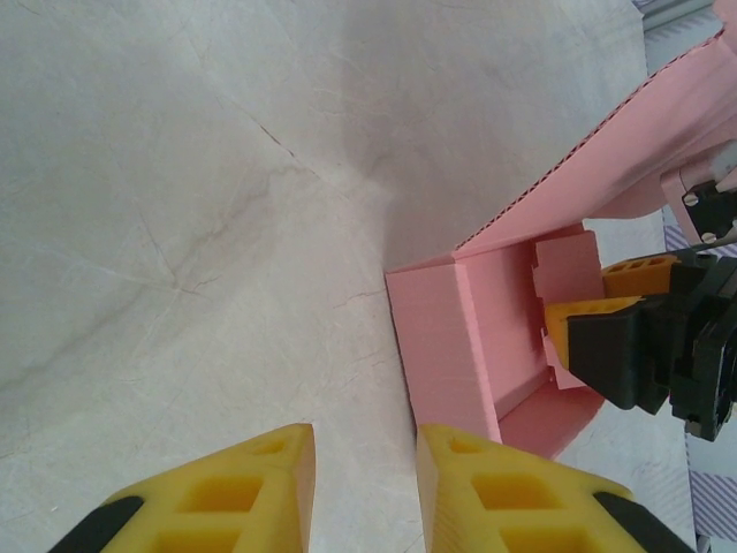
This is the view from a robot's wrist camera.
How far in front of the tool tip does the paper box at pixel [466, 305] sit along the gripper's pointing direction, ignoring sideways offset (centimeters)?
roughly 9.0 centimetres
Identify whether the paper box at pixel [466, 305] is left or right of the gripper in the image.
right
